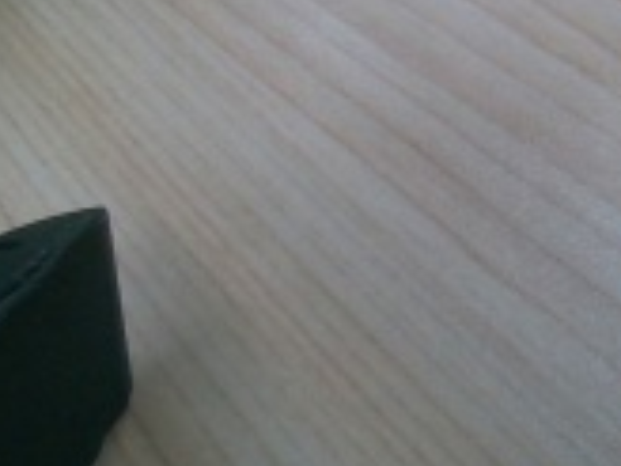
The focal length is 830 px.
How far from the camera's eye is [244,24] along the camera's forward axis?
121 millimetres

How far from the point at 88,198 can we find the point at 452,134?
4.8 centimetres

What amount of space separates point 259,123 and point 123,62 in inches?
0.90

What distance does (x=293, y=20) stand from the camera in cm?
12.0

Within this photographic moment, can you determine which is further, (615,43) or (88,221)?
(615,43)

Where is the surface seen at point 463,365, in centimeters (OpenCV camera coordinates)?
(1.8, 1.6, 9.7)

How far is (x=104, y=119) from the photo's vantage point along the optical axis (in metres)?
0.118

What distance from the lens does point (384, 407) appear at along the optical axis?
97 millimetres

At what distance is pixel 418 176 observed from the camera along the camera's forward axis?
10.7 cm

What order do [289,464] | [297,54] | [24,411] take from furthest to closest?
[297,54] > [289,464] > [24,411]

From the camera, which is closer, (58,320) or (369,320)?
(58,320)

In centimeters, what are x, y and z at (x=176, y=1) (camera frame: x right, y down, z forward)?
(-1.9, -3.4, 12.5)

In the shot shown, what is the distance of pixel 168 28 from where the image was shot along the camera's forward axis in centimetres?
12.3

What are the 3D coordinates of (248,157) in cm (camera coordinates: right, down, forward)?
(-0.8, -1.0, 11.3)

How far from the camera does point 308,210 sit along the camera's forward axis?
10.8 centimetres

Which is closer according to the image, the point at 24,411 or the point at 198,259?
the point at 24,411

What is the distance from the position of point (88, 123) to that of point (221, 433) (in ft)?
0.154

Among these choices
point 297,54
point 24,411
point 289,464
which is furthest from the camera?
point 297,54

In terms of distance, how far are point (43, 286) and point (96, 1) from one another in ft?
0.220

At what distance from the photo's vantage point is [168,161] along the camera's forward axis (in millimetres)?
114

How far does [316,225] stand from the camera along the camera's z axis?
0.107 metres

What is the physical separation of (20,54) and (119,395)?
2.17 inches

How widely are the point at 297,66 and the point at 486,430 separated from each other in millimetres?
56
